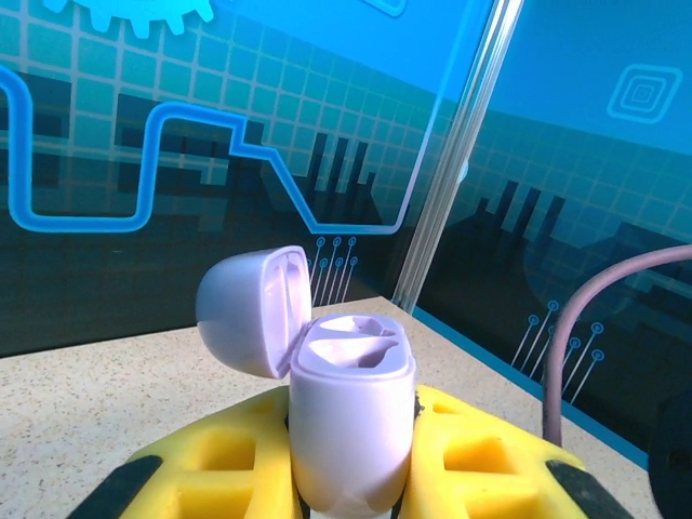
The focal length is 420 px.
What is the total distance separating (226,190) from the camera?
0.545 m

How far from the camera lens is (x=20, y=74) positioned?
366 mm

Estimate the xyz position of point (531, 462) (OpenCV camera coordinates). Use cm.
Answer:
(3.0, 3.2, 6.6)

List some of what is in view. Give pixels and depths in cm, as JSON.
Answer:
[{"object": "open purple case", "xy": [351, 411], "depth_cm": 6.6}]

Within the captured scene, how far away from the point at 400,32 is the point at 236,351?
2.157 ft

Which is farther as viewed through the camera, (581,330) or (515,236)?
(515,236)

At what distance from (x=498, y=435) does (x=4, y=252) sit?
0.496 metres

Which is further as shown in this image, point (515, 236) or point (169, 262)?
point (515, 236)

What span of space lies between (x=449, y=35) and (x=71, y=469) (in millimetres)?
760

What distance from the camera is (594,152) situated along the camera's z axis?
0.651 m

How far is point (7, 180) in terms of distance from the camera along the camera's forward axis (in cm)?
38.9

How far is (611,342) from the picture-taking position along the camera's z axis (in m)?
0.647

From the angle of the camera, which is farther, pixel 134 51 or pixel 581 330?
pixel 581 330

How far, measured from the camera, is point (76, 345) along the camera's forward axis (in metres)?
0.494

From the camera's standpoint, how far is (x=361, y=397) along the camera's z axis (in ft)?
0.215

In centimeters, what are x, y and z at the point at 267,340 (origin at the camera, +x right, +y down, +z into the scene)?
(-1.5, 1.5, 7.9)

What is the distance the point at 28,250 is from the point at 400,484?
485 mm

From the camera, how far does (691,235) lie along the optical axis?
1.878 feet
